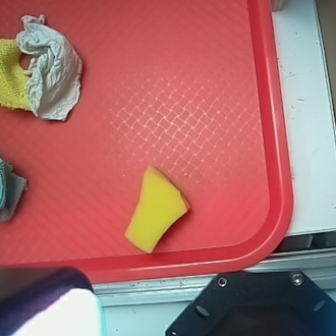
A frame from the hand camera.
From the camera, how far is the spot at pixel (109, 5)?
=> 31.7 cm
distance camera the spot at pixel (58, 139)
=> 31.3 cm
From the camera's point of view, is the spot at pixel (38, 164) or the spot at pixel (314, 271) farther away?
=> The spot at pixel (38, 164)
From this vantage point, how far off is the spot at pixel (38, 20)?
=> 31.8 cm
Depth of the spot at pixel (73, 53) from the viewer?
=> 29.7 cm
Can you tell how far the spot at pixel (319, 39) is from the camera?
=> 28.5 cm
